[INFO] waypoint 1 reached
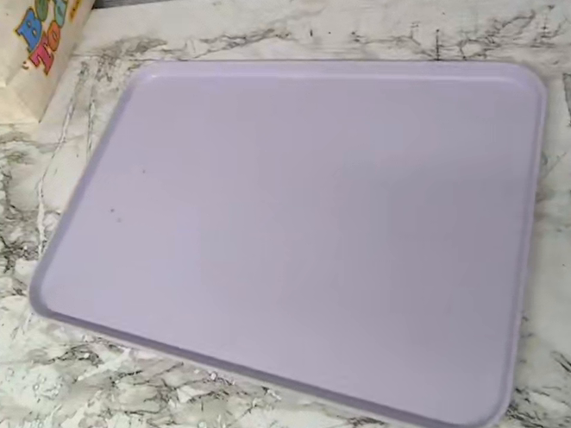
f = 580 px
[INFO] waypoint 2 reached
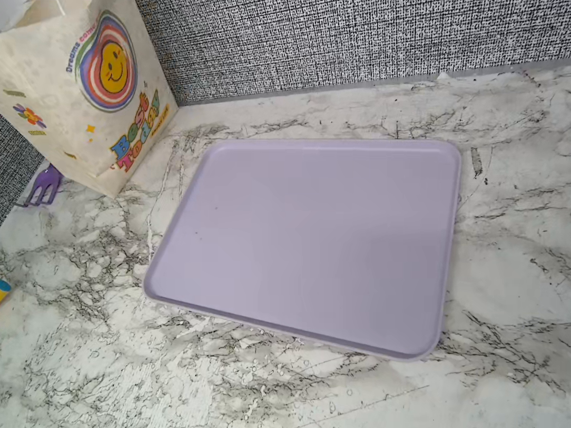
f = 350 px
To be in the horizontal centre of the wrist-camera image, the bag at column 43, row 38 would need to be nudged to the right.
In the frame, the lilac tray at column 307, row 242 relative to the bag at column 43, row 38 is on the right.
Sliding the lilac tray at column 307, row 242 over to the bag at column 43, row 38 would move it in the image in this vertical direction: up.
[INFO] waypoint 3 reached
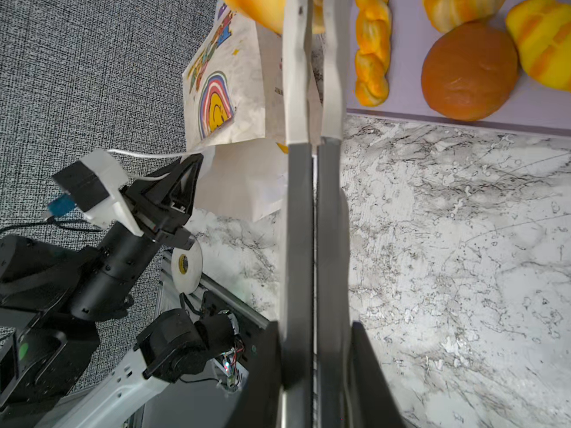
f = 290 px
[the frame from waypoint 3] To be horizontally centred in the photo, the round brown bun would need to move left.
